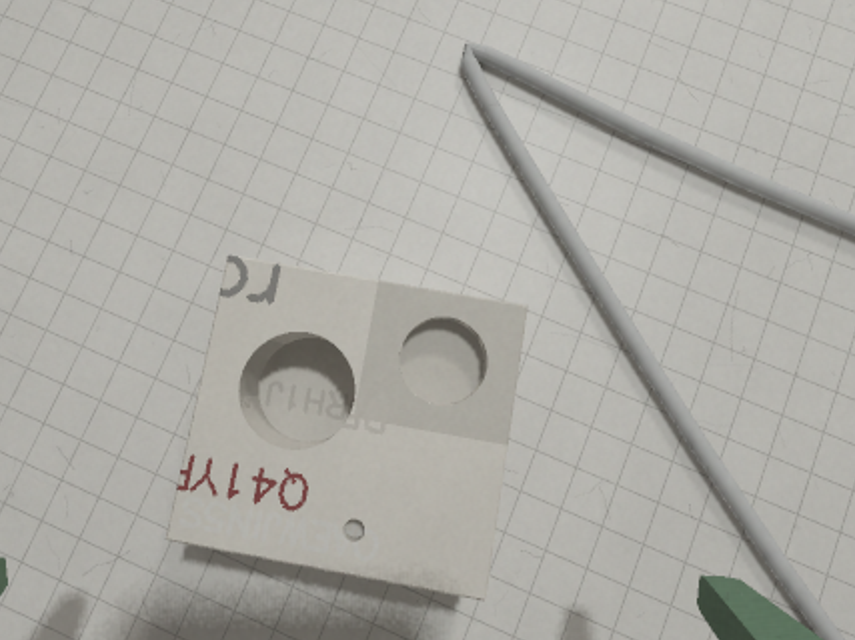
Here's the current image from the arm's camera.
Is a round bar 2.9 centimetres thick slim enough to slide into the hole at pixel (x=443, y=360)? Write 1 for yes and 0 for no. 0
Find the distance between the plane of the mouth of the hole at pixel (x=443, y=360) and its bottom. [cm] 0.5
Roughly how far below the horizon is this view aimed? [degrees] 84
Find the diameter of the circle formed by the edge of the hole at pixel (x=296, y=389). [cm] 2.4
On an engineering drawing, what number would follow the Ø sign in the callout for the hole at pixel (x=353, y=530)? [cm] 0.4
